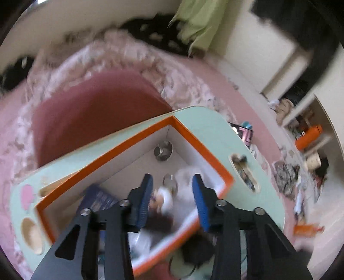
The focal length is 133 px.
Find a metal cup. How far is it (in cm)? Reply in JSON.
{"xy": [163, 151], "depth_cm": 22.0}
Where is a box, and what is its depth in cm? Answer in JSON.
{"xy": [120, 146], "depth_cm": 15.4}
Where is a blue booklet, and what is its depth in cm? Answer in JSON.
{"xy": [99, 198], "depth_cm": 15.3}
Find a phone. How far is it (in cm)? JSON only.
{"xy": [243, 133], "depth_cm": 47.7}
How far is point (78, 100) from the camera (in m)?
0.194
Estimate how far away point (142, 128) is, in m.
0.241
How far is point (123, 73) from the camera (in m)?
0.258
